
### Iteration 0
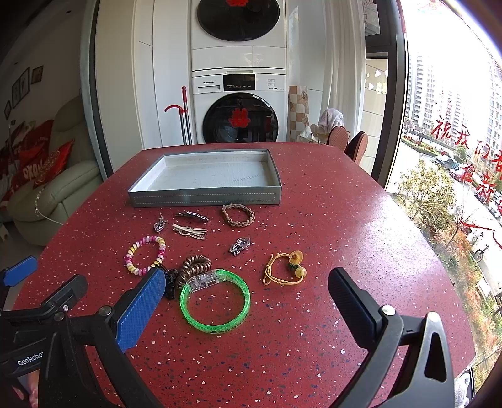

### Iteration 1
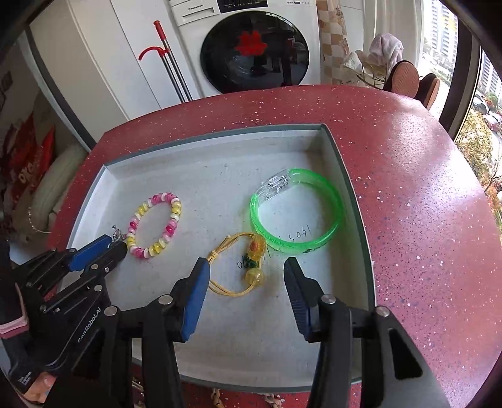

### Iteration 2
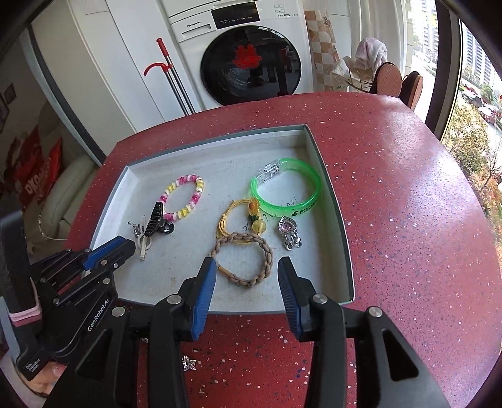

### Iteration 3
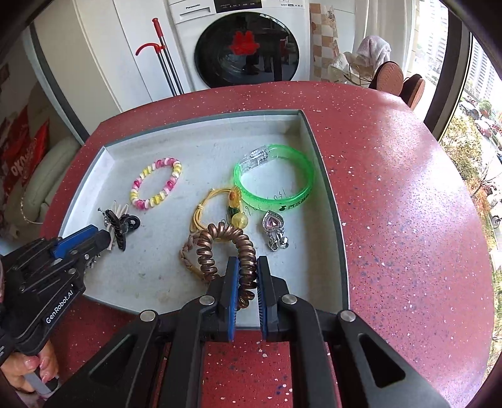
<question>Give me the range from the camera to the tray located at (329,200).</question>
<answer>13.2cm.</answer>
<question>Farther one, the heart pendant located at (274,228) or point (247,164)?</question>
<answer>Point (247,164).</answer>
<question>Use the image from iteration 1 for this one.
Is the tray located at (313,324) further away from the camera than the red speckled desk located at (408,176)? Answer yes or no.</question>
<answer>No.</answer>
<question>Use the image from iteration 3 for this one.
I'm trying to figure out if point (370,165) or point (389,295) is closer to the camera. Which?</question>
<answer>Point (389,295).</answer>
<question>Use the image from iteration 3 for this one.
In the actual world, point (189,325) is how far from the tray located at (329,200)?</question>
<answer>12.1cm.</answer>
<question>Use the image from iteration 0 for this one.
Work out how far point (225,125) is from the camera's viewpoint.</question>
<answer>114.8cm.</answer>
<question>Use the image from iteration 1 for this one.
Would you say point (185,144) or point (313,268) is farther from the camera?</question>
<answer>Point (185,144).</answer>
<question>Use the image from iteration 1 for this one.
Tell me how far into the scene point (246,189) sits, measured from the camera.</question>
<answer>17.9cm.</answer>
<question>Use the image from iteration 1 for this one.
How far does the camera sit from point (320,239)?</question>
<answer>12.8cm.</answer>
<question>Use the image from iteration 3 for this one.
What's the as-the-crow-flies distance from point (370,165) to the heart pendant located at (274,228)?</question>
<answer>14.3cm.</answer>
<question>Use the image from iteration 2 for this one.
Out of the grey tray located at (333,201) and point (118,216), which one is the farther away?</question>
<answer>Point (118,216).</answer>
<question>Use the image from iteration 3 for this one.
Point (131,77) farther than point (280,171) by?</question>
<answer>45.5cm.</answer>
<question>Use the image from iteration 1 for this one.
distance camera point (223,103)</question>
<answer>29.1cm.</answer>
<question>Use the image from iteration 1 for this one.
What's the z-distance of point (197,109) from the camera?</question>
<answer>29.8cm.</answer>
